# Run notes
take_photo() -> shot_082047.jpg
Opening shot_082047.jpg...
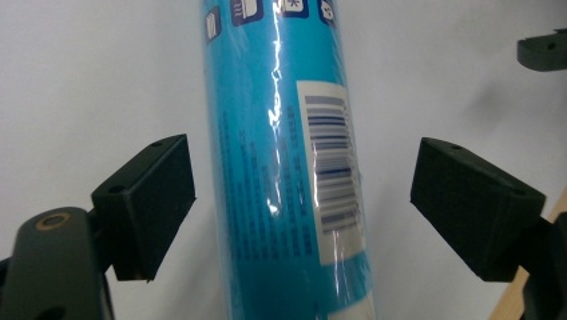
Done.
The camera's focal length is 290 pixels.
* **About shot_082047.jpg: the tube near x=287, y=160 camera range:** 9.2 centimetres
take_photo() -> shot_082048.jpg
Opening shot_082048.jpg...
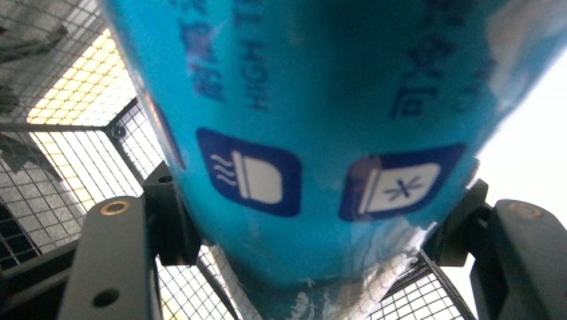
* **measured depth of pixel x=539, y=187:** 25.3 centimetres
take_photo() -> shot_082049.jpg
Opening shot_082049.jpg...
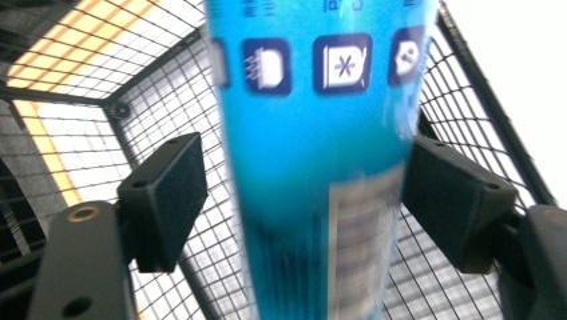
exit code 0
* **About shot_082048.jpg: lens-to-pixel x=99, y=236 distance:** 6.3 centimetres
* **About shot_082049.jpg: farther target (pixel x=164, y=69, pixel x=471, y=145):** Pixel x=164, y=69
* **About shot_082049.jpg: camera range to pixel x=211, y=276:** 21.7 centimetres
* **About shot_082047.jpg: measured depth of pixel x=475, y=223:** 7.6 centimetres
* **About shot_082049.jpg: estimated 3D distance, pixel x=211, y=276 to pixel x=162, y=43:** 17.8 centimetres
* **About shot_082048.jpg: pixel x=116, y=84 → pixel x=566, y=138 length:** 43.3 centimetres
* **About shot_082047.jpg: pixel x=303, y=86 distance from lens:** 9.4 centimetres
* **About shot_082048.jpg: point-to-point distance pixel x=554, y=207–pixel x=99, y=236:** 33.5 centimetres
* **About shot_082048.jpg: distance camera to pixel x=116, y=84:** 31.6 centimetres
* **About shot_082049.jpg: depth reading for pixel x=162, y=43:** 21.2 centimetres
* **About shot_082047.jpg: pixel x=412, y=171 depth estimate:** 15.2 centimetres
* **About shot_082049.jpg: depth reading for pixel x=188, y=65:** 21.1 centimetres
